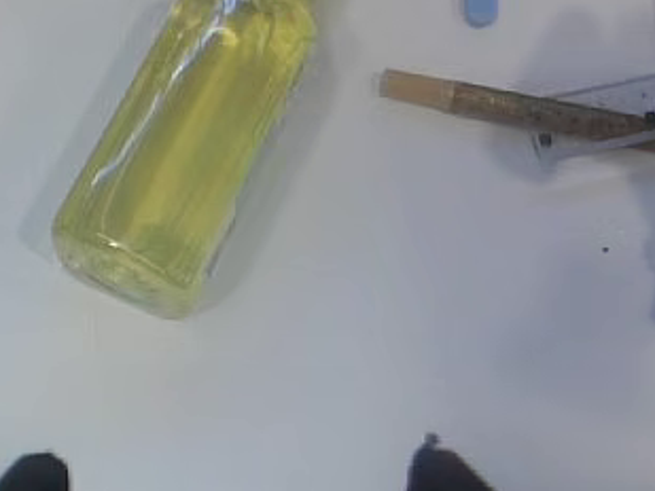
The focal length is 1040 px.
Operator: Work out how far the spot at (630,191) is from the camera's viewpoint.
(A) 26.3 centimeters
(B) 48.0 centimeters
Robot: (B) 48.0 centimeters
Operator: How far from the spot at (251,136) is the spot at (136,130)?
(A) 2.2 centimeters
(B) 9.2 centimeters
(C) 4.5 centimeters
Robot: (C) 4.5 centimeters
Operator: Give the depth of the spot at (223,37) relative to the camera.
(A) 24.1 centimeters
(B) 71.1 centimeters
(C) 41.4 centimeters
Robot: (C) 41.4 centimeters
